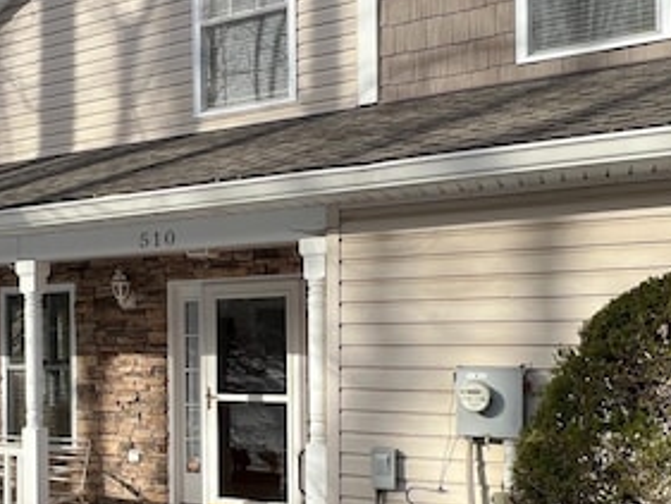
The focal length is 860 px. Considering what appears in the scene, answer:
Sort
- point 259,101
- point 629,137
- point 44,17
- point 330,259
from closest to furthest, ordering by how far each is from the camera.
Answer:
point 629,137, point 330,259, point 259,101, point 44,17

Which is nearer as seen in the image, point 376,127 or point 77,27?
point 376,127

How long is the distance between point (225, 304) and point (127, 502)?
6.62 feet

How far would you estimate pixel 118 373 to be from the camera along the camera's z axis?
745 cm

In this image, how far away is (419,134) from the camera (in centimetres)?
498

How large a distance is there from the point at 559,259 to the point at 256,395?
3154mm

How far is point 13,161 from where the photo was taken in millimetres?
8003

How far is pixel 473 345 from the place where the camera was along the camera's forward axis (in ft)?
15.7

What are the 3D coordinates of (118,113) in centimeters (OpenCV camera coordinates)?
(-192, -120, 755)

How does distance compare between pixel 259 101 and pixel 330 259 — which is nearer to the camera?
pixel 330 259

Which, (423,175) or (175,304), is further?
(175,304)

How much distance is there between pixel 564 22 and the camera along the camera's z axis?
5868 mm

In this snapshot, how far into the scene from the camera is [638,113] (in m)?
4.31

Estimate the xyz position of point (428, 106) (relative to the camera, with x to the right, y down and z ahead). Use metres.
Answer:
(0.58, -0.92, 5.80)

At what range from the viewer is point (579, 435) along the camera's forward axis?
3230 millimetres

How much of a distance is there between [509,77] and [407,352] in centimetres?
207

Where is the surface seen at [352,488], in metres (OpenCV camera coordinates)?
(0.10, 1.40, 4.97)

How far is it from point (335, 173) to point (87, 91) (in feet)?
13.0

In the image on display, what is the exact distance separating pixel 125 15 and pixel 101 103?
780mm

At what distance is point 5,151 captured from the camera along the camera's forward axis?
8.11 m

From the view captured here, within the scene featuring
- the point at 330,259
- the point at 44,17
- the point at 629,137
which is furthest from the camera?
the point at 44,17

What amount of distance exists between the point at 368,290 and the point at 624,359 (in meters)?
2.03

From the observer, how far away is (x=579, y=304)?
14.9 ft
